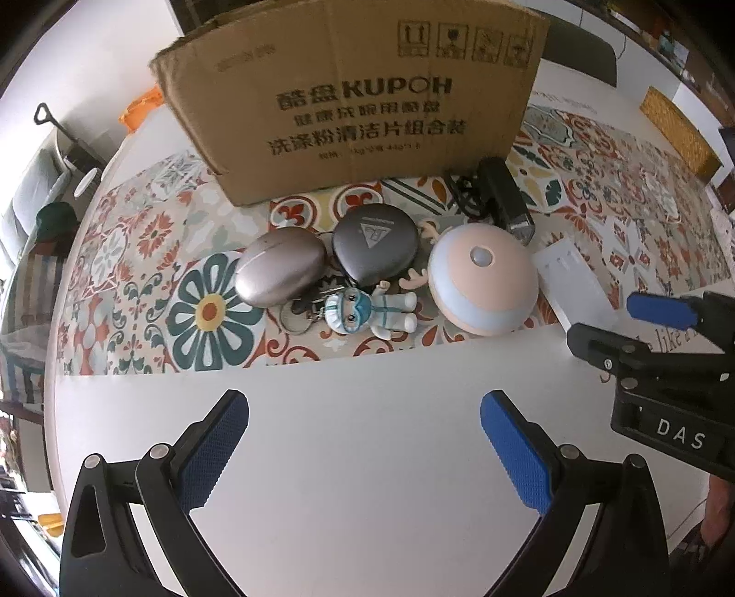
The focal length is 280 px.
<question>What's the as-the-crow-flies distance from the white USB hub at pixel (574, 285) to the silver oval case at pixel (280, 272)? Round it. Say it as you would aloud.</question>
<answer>Nineteen centimetres</answer>
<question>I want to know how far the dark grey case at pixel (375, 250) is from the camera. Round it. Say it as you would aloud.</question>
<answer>Sixteen centimetres</answer>
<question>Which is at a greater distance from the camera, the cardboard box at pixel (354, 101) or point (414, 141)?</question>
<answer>Point (414, 141)</answer>
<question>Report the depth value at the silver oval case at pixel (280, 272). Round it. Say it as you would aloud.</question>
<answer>Sixteen centimetres</answer>
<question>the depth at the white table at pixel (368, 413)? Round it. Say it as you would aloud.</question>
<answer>Sixteen centimetres</answer>
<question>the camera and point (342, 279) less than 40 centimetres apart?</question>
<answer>Yes</answer>
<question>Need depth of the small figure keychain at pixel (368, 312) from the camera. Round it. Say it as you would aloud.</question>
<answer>Fifteen centimetres</answer>
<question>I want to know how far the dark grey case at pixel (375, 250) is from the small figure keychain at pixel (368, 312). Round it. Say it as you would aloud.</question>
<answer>Four centimetres</answer>
